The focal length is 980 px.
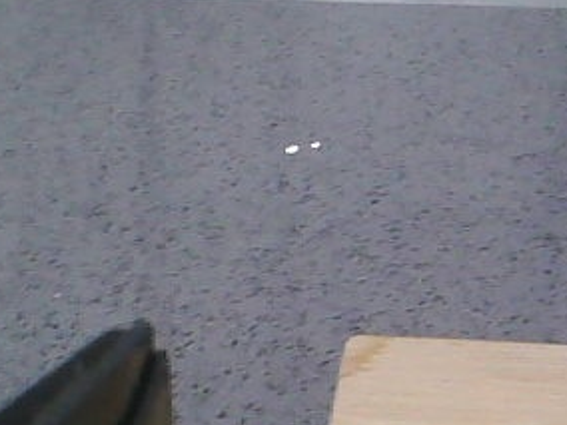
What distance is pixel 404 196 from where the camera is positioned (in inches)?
16.85

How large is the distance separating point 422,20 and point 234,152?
178 millimetres

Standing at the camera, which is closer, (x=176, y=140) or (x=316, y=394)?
(x=316, y=394)

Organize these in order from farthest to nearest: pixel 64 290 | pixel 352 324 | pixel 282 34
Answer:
pixel 282 34, pixel 64 290, pixel 352 324

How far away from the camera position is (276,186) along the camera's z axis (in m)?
0.441

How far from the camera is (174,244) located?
409 mm

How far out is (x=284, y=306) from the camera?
0.373 meters

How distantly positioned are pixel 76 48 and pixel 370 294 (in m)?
0.268

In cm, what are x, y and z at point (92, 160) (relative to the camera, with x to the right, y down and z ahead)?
(-8.6, -2.4, 46.6)

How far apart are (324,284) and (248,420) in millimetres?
71

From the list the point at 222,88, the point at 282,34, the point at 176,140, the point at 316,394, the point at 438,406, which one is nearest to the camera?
the point at 438,406

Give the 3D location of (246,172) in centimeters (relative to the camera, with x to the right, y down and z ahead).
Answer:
(-1.7, -1.8, 45.2)

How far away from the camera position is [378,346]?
327 millimetres

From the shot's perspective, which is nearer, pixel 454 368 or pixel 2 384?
pixel 454 368

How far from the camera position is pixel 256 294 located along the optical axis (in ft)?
1.246

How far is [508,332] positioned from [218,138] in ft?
0.611

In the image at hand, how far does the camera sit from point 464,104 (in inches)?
19.48

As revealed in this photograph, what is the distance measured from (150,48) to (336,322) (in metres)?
0.254

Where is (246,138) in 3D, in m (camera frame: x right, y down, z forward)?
(-0.018, -0.036, 0.477)

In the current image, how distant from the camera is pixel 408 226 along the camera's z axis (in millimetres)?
410

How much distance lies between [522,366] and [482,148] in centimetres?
16.5

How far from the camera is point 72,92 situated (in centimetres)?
52.2

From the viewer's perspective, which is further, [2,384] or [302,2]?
[302,2]
